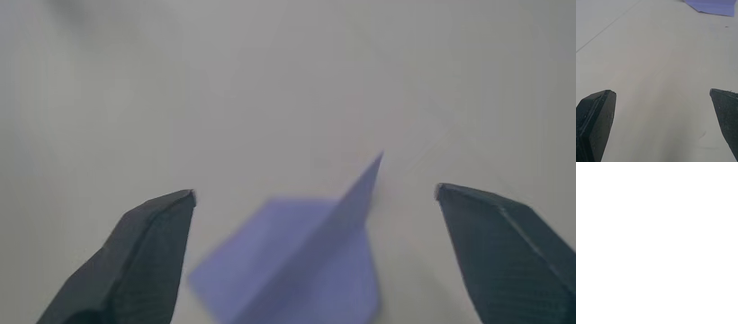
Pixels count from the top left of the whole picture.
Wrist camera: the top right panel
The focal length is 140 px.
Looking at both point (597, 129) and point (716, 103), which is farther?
point (716, 103)

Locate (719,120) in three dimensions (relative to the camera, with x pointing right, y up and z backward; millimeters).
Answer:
(40, -25, -93)

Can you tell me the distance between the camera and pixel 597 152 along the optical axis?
0.064m

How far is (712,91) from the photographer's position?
10.1 cm

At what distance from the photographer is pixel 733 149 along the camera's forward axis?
0.077 m

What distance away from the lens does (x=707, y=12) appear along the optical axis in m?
0.360

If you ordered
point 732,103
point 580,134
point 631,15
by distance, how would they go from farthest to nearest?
1. point 631,15
2. point 732,103
3. point 580,134

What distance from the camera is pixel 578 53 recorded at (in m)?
0.282

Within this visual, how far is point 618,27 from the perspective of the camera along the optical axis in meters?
0.338

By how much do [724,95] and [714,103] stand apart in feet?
0.053

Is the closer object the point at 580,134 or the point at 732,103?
the point at 580,134

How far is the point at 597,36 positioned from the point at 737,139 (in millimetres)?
325

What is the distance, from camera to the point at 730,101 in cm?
7.8

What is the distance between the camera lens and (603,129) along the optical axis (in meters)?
0.070

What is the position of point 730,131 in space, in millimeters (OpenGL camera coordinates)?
(40, -27, -79)

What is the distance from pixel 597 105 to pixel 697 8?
0.387 metres

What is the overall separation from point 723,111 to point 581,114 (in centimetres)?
7.7
